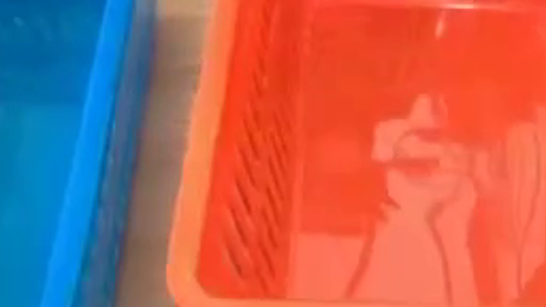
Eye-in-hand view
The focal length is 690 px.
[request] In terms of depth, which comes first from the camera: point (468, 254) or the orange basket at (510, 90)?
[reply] Point (468, 254)
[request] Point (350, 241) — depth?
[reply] Around 16.7 centimetres
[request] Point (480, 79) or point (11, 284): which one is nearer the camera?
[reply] Point (11, 284)
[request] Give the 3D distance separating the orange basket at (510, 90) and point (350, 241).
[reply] Around 7.0 centimetres
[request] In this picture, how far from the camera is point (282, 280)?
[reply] Around 15.8 centimetres
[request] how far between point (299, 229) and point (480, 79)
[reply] Around 7.3 centimetres
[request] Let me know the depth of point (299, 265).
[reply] Around 16.4 centimetres
